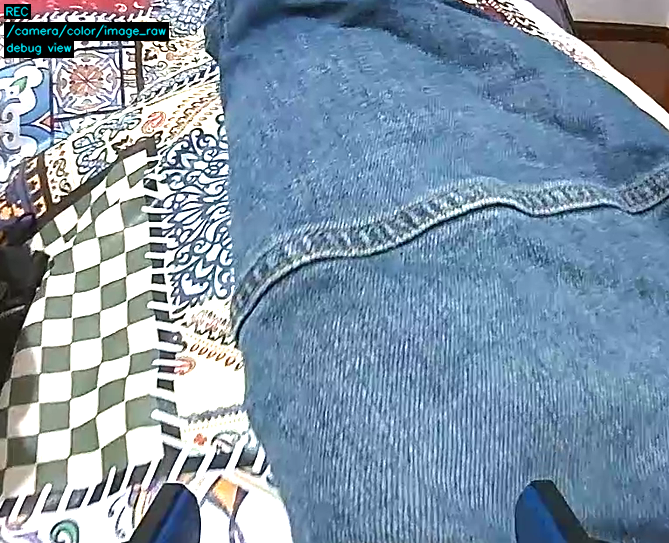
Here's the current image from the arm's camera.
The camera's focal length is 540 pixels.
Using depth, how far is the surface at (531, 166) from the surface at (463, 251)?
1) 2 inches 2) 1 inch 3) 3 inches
1
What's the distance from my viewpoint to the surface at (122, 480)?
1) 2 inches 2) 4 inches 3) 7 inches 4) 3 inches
3
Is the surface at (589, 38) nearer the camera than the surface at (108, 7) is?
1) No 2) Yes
1
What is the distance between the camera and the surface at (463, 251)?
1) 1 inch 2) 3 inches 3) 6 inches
3
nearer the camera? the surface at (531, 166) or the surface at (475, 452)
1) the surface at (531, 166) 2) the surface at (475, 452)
2
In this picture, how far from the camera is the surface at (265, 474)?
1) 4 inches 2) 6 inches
2
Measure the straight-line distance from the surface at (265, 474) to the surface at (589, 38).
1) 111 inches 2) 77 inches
2
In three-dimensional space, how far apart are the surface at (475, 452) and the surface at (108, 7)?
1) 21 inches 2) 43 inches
1
